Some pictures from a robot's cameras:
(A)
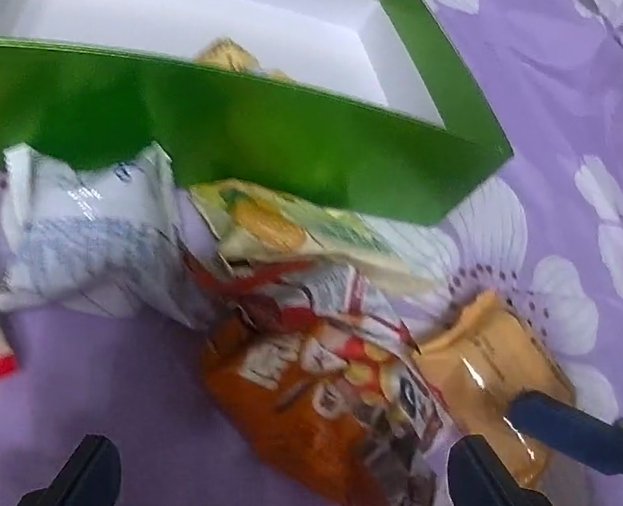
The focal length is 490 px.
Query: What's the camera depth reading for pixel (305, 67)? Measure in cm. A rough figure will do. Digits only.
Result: 32
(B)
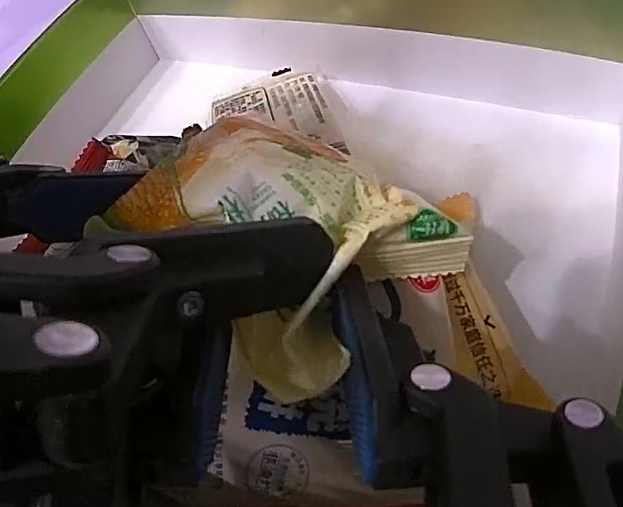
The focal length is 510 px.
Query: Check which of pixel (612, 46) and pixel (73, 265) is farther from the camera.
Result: pixel (612, 46)
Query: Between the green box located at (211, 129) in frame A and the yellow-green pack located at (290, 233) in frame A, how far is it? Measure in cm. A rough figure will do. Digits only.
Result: 5
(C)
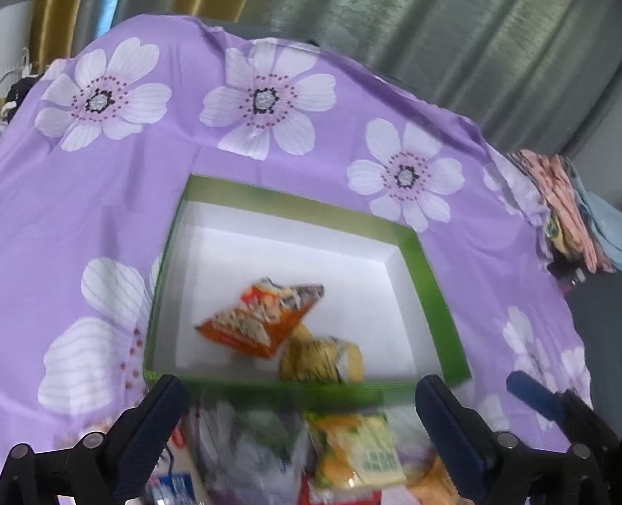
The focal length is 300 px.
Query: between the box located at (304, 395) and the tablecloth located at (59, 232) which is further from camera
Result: tablecloth
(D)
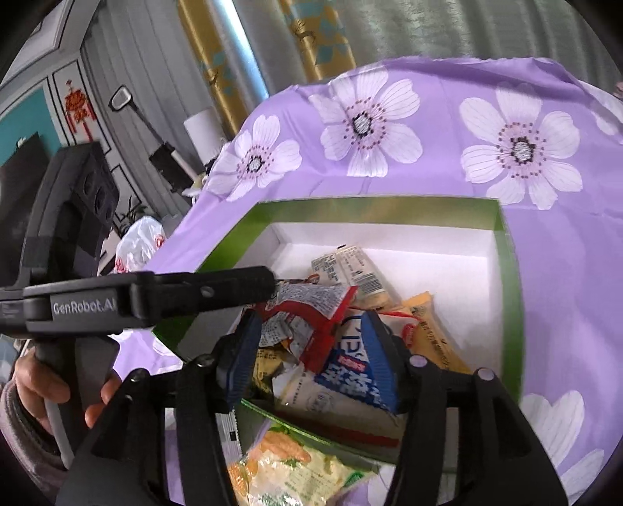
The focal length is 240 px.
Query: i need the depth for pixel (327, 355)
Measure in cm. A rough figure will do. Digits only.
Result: 13
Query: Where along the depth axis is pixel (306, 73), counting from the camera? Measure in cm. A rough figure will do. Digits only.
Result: 75
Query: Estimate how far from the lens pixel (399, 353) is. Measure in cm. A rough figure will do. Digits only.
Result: 8
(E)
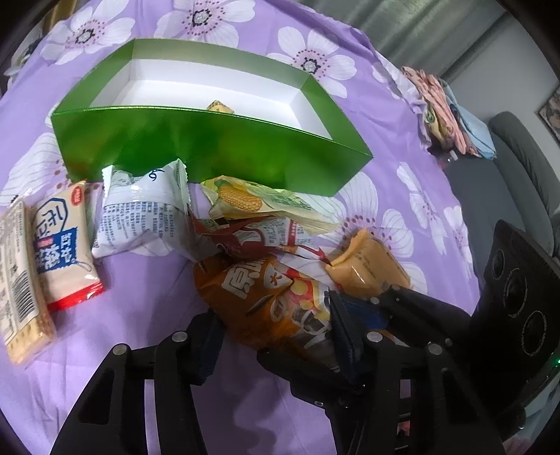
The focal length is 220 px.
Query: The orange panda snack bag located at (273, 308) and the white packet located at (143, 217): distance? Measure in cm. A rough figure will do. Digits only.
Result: 8
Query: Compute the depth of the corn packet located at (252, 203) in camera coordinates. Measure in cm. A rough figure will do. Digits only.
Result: 12
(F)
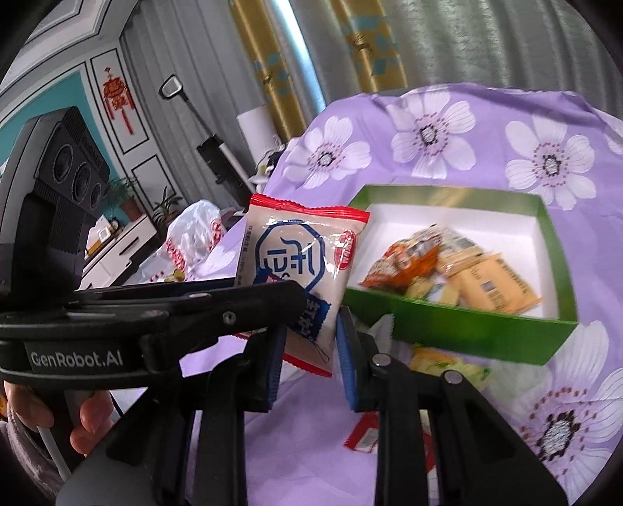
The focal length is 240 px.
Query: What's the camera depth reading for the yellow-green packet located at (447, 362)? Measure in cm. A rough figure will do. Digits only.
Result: 16
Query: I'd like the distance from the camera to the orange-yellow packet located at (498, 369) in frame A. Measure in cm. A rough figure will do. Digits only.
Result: 21
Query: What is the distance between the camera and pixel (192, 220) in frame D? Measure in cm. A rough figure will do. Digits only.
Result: 49
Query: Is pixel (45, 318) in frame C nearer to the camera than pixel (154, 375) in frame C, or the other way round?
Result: pixel (154, 375) in frame C
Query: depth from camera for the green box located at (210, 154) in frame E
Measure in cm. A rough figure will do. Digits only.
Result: 14
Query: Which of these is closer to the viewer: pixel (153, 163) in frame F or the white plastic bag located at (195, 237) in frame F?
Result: white plastic bag located at (195, 237) in frame F
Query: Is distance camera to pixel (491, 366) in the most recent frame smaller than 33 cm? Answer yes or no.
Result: yes
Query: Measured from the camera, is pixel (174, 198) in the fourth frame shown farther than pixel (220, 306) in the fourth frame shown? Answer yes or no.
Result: yes
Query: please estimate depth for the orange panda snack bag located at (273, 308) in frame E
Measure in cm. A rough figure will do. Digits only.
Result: 10
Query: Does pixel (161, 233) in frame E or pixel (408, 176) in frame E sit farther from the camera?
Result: pixel (408, 176) in frame E
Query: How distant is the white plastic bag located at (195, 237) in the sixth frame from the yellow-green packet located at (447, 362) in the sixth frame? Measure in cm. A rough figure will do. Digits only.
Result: 81
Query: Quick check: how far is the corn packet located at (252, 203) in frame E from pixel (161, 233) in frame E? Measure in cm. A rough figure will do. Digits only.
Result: 5
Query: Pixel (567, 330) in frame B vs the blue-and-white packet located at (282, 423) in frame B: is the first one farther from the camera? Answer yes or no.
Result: yes
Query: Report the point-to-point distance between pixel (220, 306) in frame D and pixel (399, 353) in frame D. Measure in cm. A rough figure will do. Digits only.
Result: 8
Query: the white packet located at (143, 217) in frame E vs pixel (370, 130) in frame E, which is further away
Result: pixel (370, 130) in frame E
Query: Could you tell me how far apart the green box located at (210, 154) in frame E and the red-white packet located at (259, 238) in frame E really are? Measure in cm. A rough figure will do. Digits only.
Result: 8
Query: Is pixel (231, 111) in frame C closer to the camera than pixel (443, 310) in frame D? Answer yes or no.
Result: no
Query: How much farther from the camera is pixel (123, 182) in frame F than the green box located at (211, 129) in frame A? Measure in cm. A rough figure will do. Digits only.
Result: 138
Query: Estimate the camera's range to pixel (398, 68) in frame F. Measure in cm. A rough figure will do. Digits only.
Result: 70
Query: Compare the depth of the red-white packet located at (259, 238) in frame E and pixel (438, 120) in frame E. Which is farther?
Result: pixel (438, 120) in frame E
